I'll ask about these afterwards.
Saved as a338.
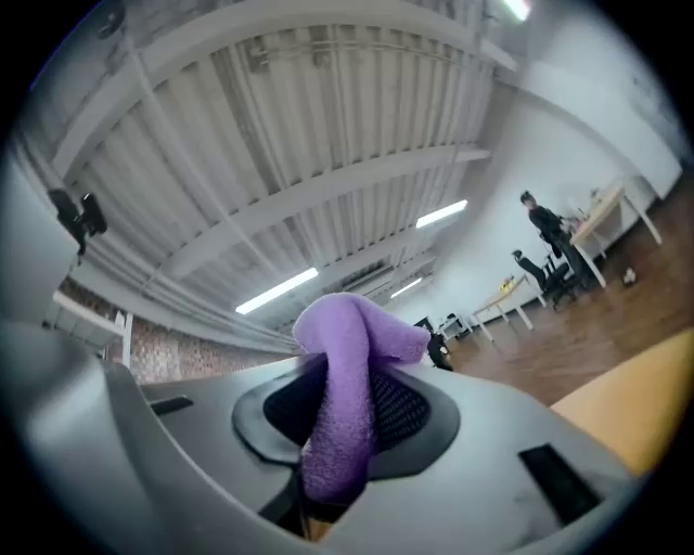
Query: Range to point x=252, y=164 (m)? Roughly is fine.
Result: 1.3 meters
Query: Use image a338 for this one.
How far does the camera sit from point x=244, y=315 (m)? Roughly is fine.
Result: 2.9 meters
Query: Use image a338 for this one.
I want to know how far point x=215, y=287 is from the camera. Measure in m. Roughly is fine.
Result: 2.1 meters
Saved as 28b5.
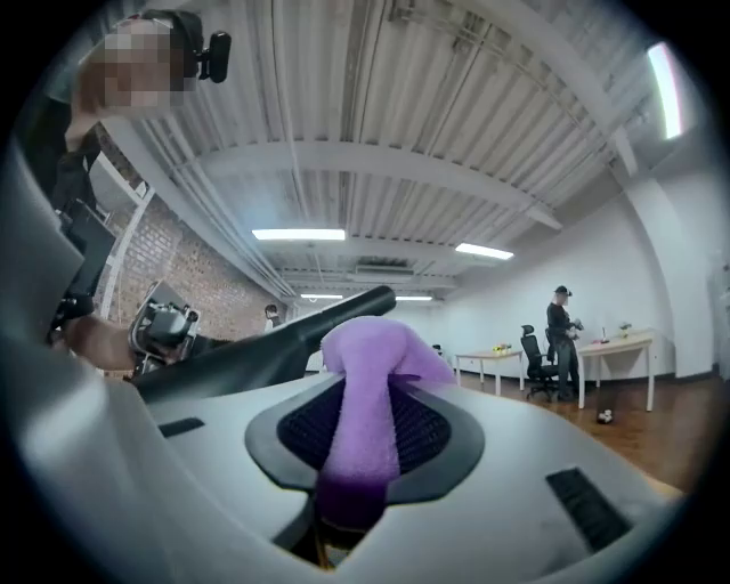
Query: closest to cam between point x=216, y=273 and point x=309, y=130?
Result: Point x=309, y=130
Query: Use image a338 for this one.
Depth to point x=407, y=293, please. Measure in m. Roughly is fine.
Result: 4.9 meters
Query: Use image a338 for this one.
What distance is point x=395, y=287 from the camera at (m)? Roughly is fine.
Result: 4.7 meters
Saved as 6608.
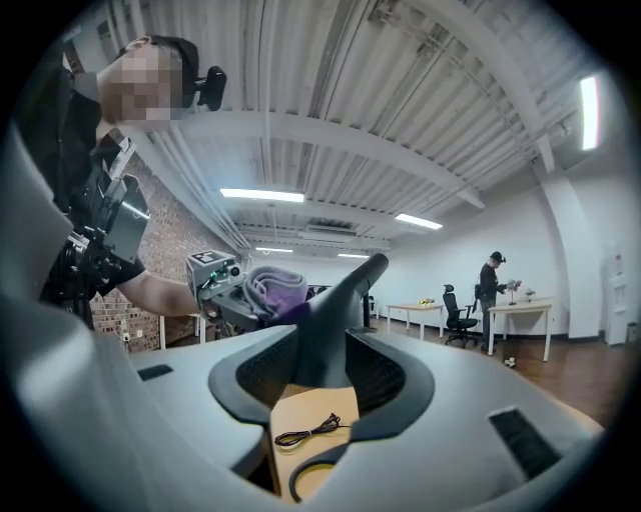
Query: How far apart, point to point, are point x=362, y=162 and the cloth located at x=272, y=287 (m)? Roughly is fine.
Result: 2.4 meters
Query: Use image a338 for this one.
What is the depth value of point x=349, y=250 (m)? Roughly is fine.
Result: 3.0 meters
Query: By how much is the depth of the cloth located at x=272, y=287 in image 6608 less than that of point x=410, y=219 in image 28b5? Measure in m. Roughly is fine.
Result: 2.4 meters
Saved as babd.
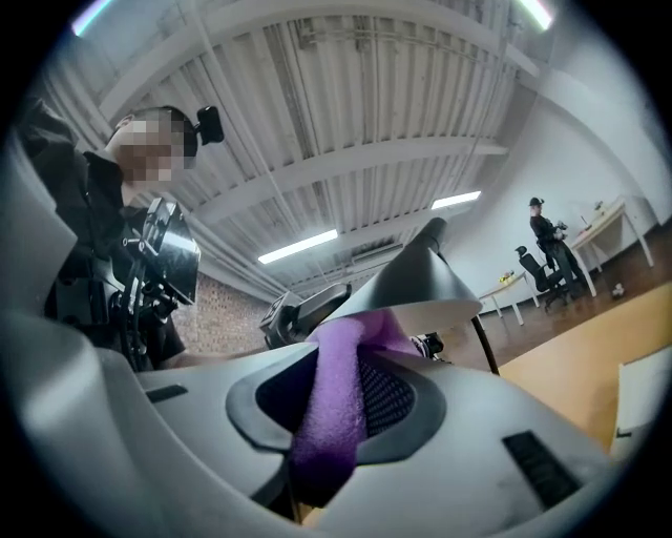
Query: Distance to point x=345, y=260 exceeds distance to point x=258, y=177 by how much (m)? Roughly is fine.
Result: 2.5 meters
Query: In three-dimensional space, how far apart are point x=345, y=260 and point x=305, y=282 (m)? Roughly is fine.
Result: 1.4 meters
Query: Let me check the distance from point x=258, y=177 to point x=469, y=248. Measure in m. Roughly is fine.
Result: 4.7 meters
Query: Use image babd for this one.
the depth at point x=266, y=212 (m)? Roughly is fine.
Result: 2.2 meters
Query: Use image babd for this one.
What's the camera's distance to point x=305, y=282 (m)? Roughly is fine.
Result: 4.5 meters
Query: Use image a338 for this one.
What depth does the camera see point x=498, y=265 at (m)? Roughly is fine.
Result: 2.7 meters
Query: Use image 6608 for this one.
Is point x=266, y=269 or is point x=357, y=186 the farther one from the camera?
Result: Point x=357, y=186
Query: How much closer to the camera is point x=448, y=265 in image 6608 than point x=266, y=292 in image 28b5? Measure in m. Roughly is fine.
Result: 1.3 meters
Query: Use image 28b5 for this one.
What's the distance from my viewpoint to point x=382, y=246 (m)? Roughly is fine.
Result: 3.0 meters
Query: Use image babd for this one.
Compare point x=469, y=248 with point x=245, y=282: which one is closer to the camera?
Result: Point x=245, y=282
